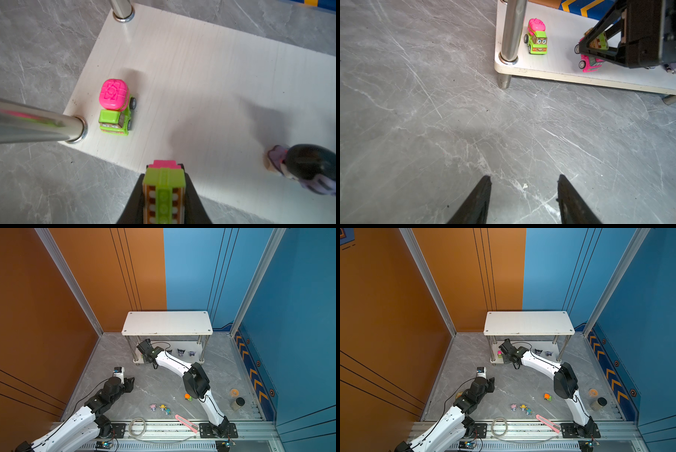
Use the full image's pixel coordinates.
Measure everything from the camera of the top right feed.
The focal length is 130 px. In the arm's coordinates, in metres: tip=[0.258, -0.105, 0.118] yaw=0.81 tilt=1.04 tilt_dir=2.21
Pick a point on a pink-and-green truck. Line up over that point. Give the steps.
Pink-and-green truck: pixel (591, 64)
Going straight down, the gripper lands at: (504, 187)
Gap right in the image ≈ 0.103 m
Gap up in the image ≈ 0.145 m
Image right, in the arm's axes = (cos(yaw), sin(yaw)) = (cos(0.81), sin(0.81)) = (0.689, 0.724)
Image up, in the arm's axes = (-sin(yaw), cos(yaw)) = (-0.724, 0.689)
Move = gap right × image right + gap up × image up = 0.103 × (0.689, 0.724) + 0.145 × (-0.724, 0.689) = (-0.034, 0.174) m
New position = tip + move = (0.258, -0.105) + (-0.034, 0.174) = (0.224, 0.069) m
Length of the move = √((-0.034)² + 0.174²) = 0.177 m
Lined up to begin with (within 0.02 m)? 0.177 ≥ 0.02, so no
